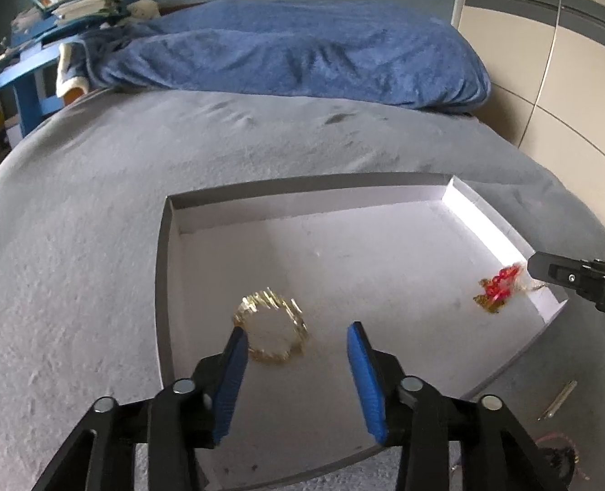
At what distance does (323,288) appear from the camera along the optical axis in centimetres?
18.6

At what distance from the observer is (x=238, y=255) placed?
0.199 m

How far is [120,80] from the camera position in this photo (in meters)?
0.555

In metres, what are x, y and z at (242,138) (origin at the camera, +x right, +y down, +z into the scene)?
(-0.083, -0.149, 0.363)

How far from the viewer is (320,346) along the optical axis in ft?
0.506

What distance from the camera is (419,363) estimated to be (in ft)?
0.491

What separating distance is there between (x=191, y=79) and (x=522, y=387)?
874 mm

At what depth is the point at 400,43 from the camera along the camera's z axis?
0.680 metres

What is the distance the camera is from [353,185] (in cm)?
24.1

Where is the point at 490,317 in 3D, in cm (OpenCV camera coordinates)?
(14.9, 5.4, 17.9)

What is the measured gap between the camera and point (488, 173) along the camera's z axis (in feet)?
1.379

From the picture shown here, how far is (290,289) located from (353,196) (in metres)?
0.110

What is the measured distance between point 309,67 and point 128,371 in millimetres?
802

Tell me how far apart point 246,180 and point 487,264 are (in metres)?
0.258

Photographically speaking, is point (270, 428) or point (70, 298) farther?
point (70, 298)

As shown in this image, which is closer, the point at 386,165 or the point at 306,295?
the point at 306,295

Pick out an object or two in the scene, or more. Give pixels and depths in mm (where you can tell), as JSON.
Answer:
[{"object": "shallow white tray", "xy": [399, 193], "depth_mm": 263}, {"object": "gold wreath hairpin", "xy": [272, 327]}]

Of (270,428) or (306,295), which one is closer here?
(270,428)
